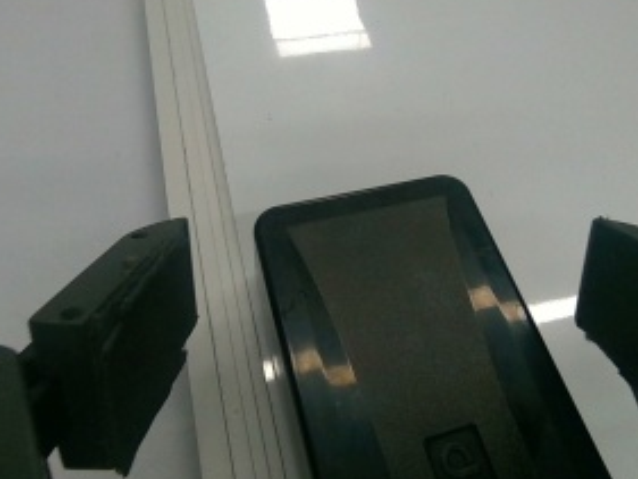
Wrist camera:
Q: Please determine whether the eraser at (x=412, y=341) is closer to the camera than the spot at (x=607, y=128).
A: yep
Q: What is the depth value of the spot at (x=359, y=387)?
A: It's roughly 9.3 centimeters from the lens.
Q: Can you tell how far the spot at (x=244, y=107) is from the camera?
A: I'd estimate 15.7 centimeters.
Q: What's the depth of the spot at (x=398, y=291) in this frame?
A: 10.3 centimeters from the camera.
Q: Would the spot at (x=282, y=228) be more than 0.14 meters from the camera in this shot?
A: nope
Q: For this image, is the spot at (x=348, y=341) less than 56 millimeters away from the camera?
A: nope
